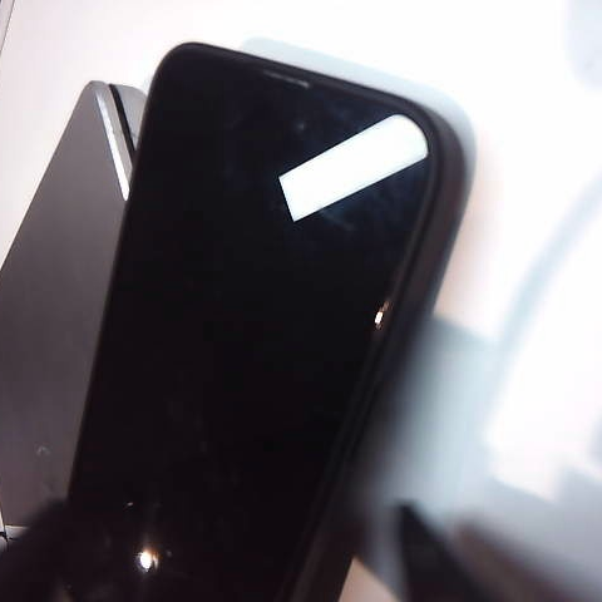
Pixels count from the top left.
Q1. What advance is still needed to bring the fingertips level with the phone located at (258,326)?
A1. Estimated 36 mm.

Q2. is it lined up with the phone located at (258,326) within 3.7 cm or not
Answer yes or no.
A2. Yes.

